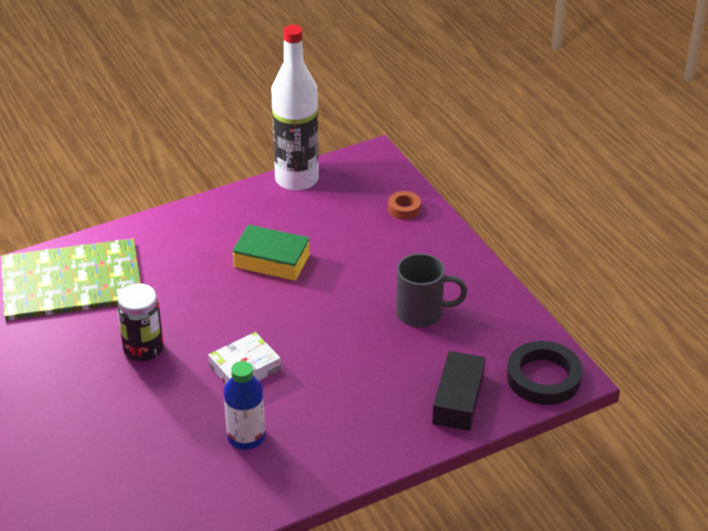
The bottle at (x=295, y=118) is how far from the camera, in metres? 2.48 meters
Is it more than 1.6 meters from the camera to point (x=125, y=258)? Yes
How far is the box at (x=245, y=352) to the bottle at (x=295, y=118), in metres? 0.45 meters
how far apart the sponge at (x=271, y=252) and point (x=400, y=285)
(Unit: metres) 0.24 meters
How far into the scene is point (x=400, y=285), counting from the camera, in metres? 2.29 meters
Give the depth of the box at (x=245, y=352) relative to the camera. (Unit: metres) 2.24 meters
